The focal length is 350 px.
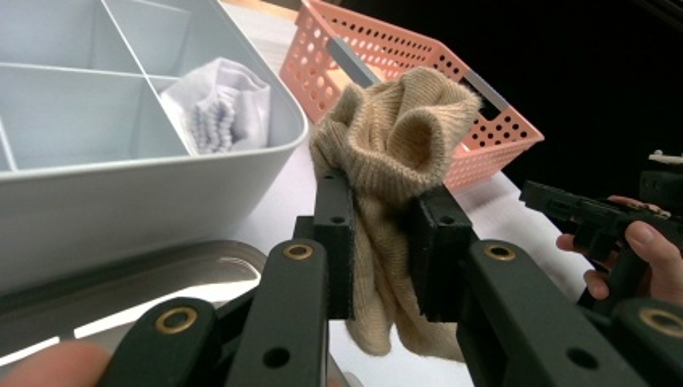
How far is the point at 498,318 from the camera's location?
0.058 metres

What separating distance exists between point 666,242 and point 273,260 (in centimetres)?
34.9

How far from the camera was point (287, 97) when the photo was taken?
0.201m

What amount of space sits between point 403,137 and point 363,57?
36.7 cm

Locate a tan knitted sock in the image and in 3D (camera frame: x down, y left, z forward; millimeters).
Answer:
(395, 153), at (-11, -16, 98)

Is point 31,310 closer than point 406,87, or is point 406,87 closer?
point 406,87

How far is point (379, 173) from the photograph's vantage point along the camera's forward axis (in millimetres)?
92

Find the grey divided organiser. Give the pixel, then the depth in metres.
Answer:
[121,194], 0.125 metres

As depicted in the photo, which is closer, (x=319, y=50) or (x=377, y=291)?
(x=377, y=291)

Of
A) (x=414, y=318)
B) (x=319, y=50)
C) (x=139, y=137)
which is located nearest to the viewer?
(x=414, y=318)

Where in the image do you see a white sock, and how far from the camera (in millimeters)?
[218,108], 174 millimeters

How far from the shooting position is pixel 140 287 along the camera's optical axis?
0.159 m

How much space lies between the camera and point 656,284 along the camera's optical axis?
0.956 ft

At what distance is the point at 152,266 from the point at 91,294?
26 millimetres

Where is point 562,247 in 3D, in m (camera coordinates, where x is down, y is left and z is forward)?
(0.057, -0.233, 0.360)

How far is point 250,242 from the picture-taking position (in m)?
0.212

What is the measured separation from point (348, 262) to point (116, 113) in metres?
0.172

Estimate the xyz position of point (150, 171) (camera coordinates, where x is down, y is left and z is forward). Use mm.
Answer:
(-7, 67, 124)

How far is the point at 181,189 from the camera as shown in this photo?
0.144 m

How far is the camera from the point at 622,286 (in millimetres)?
317
